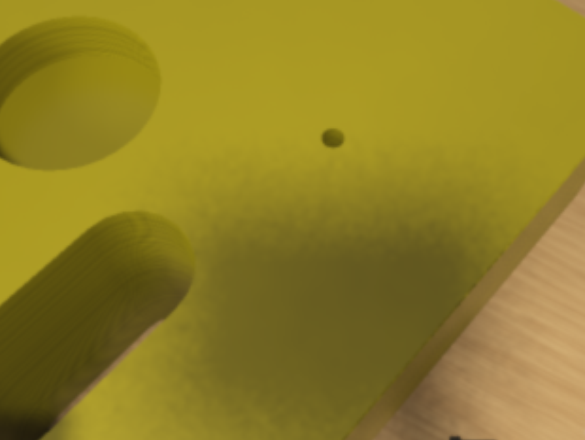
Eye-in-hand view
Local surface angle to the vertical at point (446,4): 90°
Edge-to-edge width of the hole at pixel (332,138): 0.006 m
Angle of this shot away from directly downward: 27°
